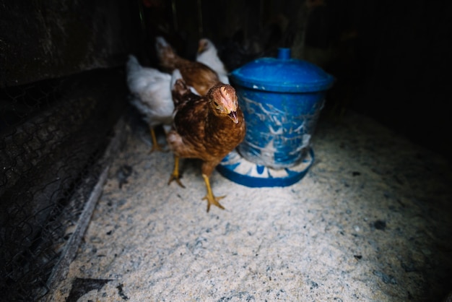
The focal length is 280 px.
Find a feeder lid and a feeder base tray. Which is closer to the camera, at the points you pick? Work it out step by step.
Feeder lid: pixel (282, 74), depth ≈ 71.1 cm
Feeder base tray: pixel (262, 172), depth ≈ 83.4 cm
Depths: 71.1 < 83.4
Answer: feeder lid
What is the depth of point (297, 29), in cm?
102.8
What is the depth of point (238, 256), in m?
0.645
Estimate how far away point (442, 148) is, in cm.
96.4
